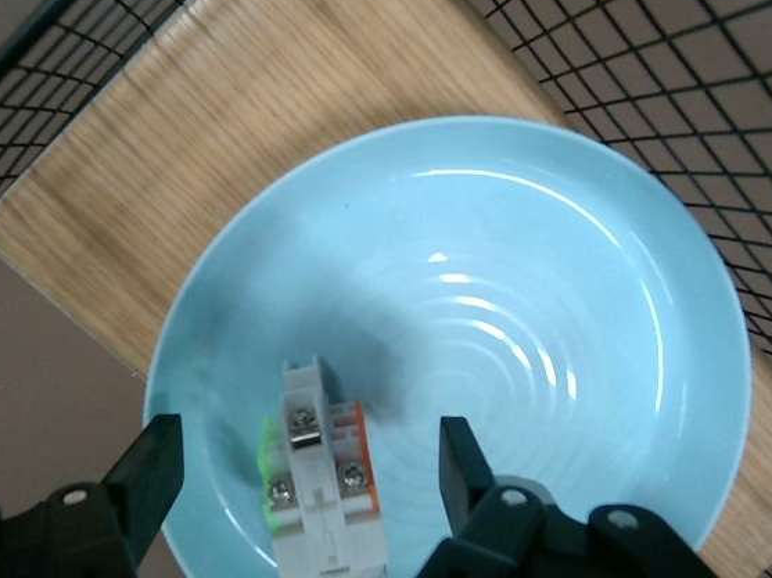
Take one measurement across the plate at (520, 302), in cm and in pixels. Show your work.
Actual size ~ 17.5 cm
Edges: (150, 374), (743, 317)
Size in pixels = sqrt((743 - 150)**2 + (374 - 317)**2) = 596 px
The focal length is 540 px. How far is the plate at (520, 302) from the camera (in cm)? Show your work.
Depth = focal length * actual size / size in pixels = 540 * 17.5 / 596 = 15.9 cm
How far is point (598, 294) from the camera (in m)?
0.170
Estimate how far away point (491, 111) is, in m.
0.164
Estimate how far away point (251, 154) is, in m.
0.158
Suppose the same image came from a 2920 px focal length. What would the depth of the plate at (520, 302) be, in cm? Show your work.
Depth = focal length * actual size / size in pixels = 2920 * 17.5 / 596 = 85.7 cm
